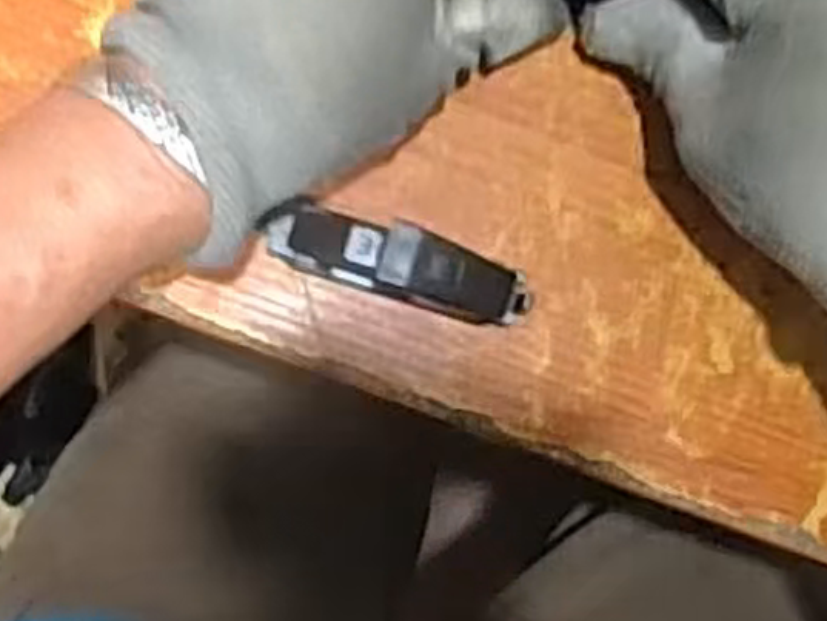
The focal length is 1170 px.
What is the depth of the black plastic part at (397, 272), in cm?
34.0
